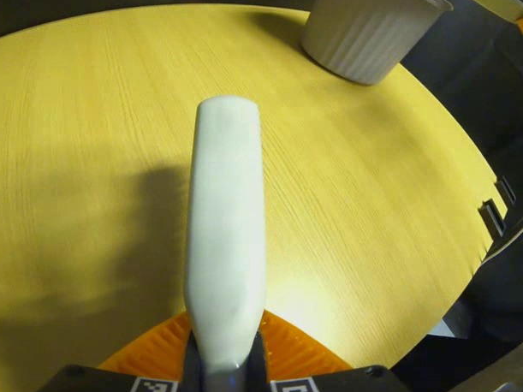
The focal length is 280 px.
The white ribbed garbage bin at 367,19 lies at roughly 29.4 centimetres from the camera.
Measured from the camera, the broom handle at 226,216 is 11.3 centimetres away.
The distance of the broom handle at 226,216 from the white ribbed garbage bin at 367,19 is about 38.4 centimetres.
